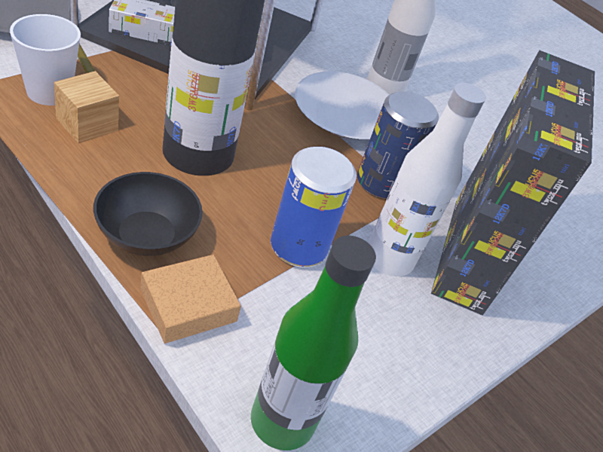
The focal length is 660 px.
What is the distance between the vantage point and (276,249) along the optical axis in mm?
711

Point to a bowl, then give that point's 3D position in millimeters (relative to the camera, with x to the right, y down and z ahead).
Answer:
(147, 212), at (-168, -14, 714)

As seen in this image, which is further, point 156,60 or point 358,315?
point 156,60

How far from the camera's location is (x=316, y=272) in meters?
0.717

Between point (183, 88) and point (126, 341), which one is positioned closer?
point (183, 88)

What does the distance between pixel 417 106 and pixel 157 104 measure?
33.4 cm

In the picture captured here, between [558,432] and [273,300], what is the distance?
3.785 feet

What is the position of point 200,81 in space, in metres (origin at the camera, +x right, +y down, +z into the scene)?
(-0.105, -0.150, 0.683)

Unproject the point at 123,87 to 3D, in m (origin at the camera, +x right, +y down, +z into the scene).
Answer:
(-0.233, -0.181, 0.859)

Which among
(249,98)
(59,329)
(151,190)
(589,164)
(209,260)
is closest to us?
(589,164)

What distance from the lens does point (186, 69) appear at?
0.679 meters

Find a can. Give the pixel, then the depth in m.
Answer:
[312, 206], 0.644 m

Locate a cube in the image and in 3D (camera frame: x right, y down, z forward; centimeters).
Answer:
[87, 106], at (-24.2, -13.5, 74.1)

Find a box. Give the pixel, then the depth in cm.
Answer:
(518, 181), 60.1 cm

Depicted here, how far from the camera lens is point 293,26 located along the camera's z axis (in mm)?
1036

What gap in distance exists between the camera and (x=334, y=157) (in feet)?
2.169

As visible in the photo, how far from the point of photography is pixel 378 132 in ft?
2.525

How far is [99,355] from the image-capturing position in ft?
4.669

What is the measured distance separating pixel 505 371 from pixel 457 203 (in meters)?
0.233

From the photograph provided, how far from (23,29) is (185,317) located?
0.421 m

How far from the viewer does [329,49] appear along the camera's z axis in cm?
104.0
